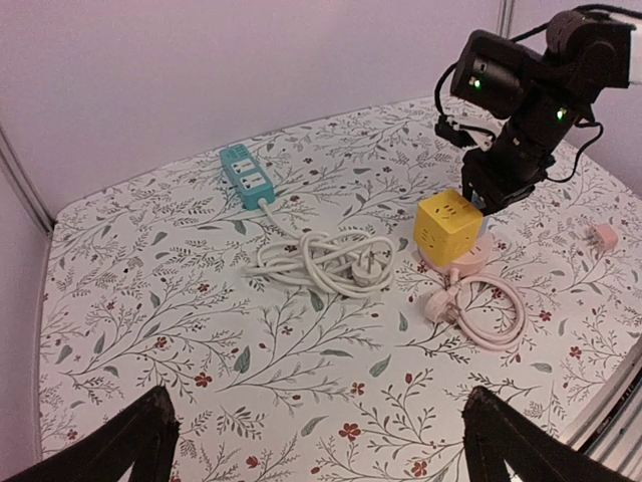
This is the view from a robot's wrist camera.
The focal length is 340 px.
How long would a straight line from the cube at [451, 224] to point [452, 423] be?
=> Around 21 cm.
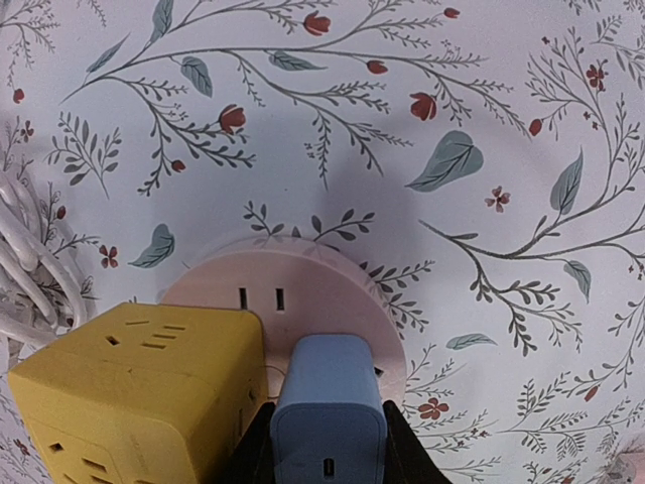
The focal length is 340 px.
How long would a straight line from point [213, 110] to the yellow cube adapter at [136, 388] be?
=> Around 11 cm.
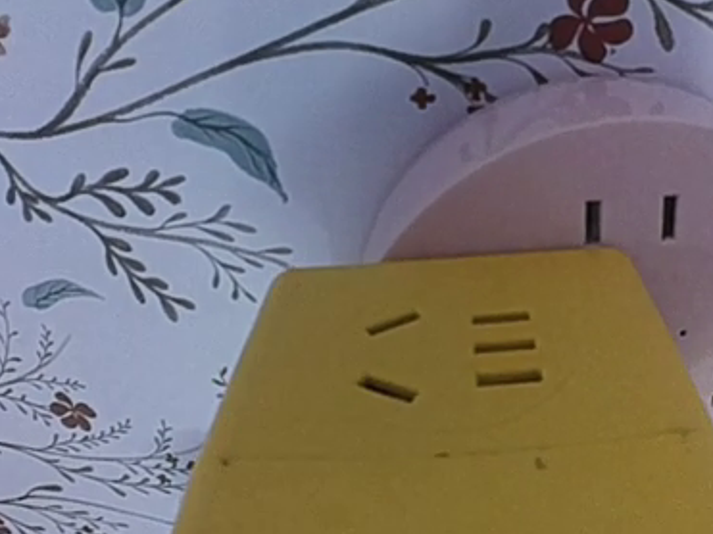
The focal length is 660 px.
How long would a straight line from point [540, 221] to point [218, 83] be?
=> Around 7 cm.
